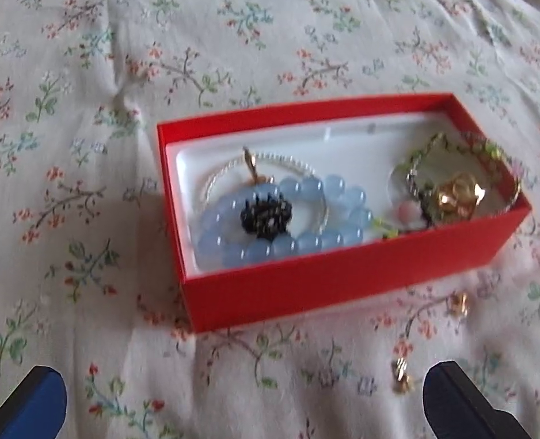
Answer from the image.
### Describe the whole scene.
An open red box with a white inside sits on a pale floral cloth, holding beaded jewelry. Two small gold-colored pieces lie on the cloth in front of it. Two dark gripper tips show at the bottom corners of the view.

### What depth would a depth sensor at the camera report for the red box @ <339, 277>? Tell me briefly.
Around 18.9 centimetres.

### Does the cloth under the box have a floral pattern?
Yes, the cloth is printed with small flowers and leaves.

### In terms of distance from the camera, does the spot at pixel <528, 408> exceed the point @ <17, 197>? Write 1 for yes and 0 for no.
0

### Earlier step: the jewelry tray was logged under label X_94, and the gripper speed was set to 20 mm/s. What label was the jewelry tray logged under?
Label X_94.

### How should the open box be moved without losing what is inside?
Keep it level and move it slowly.

